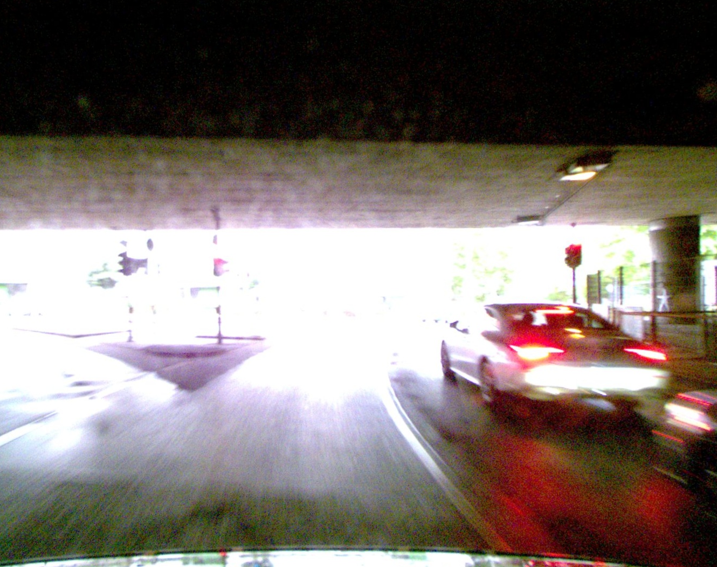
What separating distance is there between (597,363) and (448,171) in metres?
7.16

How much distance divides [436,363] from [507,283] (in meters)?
57.7

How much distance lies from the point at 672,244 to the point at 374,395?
19848 mm

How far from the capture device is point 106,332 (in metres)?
17.5

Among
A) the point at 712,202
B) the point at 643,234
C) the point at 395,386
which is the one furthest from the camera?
the point at 643,234

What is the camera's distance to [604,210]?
20.9 m

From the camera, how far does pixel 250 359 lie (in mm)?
12010

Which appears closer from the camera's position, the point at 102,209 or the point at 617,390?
the point at 617,390

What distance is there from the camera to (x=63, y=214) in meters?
13.5

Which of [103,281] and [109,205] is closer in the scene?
[109,205]

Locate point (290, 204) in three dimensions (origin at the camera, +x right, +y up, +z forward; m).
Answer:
(-2.21, 2.40, 14.98)

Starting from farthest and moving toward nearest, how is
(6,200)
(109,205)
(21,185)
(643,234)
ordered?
(643,234), (109,205), (6,200), (21,185)

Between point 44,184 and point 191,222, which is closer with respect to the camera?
point 44,184

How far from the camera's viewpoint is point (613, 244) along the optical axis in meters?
54.9

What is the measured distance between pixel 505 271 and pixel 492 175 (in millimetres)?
55788

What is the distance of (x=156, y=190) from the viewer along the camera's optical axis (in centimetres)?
1165

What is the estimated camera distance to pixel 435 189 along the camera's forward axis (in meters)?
14.4

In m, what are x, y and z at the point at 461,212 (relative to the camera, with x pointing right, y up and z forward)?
(3.27, 2.49, 18.92)

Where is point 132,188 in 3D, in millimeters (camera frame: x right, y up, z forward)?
(-5534, 2338, 11113)

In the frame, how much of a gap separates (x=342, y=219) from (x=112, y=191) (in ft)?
29.0

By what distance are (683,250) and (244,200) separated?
18739mm

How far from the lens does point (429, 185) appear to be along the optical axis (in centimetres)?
1374

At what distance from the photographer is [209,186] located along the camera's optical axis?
11.6m
